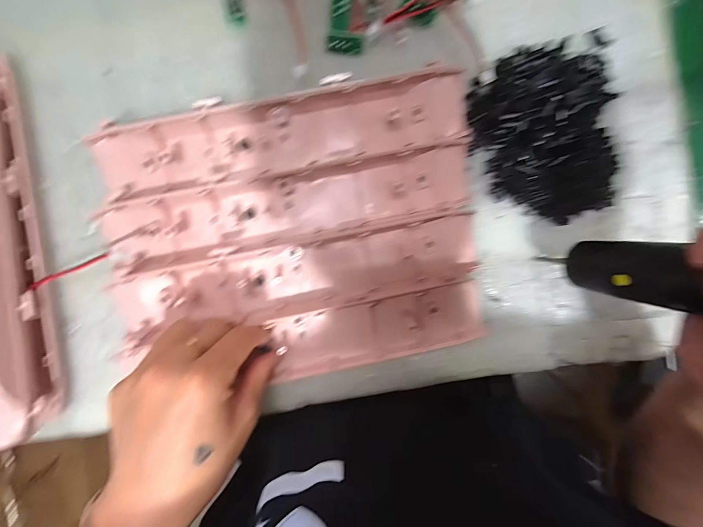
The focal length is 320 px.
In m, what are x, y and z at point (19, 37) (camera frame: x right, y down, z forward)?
(-0.257, -0.175, 0.247)

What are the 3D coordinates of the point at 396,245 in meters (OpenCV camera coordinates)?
(0.036, -0.015, 0.254)

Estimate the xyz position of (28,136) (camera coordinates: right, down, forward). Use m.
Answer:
(-0.250, -0.099, 0.248)

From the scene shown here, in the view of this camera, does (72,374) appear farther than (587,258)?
Yes

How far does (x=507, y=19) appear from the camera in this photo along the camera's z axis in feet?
0.817

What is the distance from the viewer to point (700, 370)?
16.2 centimetres

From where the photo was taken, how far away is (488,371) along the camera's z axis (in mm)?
259

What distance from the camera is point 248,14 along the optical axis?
247 millimetres

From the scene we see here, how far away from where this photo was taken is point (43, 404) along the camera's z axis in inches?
8.99

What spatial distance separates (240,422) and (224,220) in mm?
145

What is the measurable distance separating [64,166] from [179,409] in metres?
0.229

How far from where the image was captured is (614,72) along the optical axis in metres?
0.250

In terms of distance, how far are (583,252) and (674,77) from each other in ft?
0.599

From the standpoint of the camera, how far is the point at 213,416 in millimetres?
172

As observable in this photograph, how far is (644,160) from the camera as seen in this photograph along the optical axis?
0.846 ft

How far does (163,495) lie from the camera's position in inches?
6.32

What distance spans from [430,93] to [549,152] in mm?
99

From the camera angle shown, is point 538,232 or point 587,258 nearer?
point 587,258

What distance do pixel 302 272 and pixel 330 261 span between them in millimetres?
24

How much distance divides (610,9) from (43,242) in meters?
0.473
